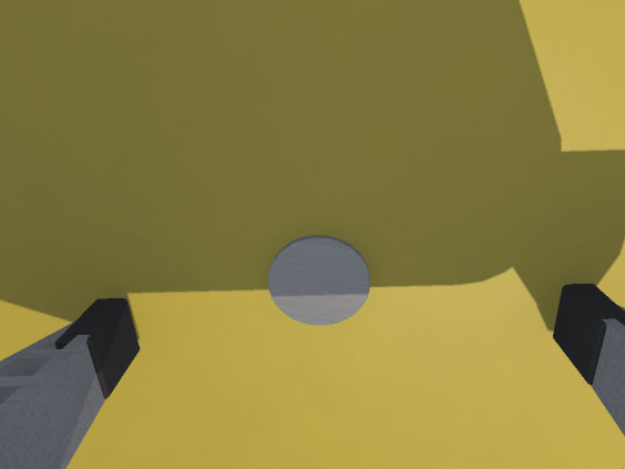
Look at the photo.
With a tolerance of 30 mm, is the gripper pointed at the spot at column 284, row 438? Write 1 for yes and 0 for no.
0
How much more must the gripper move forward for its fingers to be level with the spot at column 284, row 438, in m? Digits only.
0.005
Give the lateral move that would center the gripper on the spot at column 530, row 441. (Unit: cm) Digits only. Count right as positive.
5.9
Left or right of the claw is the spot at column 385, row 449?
right
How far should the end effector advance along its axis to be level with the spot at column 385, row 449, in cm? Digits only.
0.6
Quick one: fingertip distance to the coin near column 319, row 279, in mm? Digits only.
13
